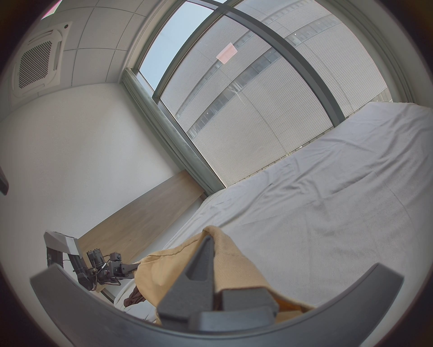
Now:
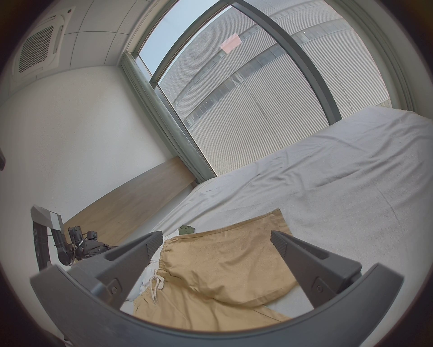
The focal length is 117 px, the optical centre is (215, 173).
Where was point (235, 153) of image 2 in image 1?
[243, 163]
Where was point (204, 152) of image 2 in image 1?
[212, 164]
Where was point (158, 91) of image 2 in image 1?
[161, 106]
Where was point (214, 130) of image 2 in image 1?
[220, 141]
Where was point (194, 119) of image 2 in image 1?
[196, 131]
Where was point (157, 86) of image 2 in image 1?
[160, 101]
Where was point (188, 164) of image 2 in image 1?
[196, 177]
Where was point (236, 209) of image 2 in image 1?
[253, 222]
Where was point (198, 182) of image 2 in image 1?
[207, 194]
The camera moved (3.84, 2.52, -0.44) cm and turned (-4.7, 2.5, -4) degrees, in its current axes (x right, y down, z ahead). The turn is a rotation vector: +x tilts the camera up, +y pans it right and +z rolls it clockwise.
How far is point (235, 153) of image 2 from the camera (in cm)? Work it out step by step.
Same point in image 1: (243, 163)
Lens distortion: small
With the camera's turn undone = (243, 163) rotated by (4.7, -2.5, 4) degrees = (239, 155)
Parallax in x = 239 - 235 = 4 px, too small to triangulate
Depth by eye: about 130.6 cm
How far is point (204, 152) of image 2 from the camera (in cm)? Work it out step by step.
Same point in image 1: (212, 164)
Lens distortion: small
With the camera's turn undone = (212, 164) rotated by (4.7, -2.5, 4) degrees = (208, 154)
Parallax in x = 208 - 204 = 4 px, too small to triangulate
Depth by eye: about 150.5 cm
